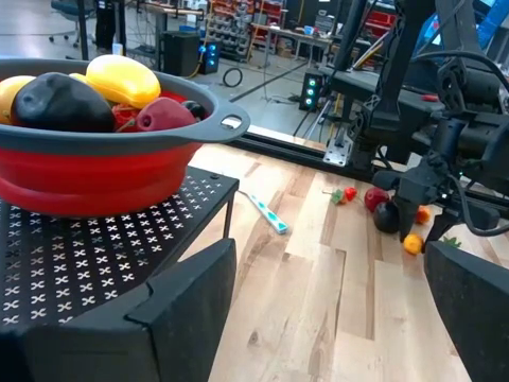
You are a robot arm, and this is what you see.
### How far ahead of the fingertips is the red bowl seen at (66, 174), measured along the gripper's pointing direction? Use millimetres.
90 millimetres more.

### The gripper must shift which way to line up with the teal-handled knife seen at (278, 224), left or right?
Pretty sure it's left.

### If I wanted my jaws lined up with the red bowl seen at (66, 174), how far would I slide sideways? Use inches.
My estimate is 5.7 inches left.

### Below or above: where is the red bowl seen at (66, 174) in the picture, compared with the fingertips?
The red bowl seen at (66, 174) appears above the fingertips in the picture.

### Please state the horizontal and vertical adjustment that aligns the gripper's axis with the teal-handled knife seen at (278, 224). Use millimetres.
Move 40 millimetres left and 128 millimetres down.

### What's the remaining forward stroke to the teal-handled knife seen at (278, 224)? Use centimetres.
29.7 centimetres.

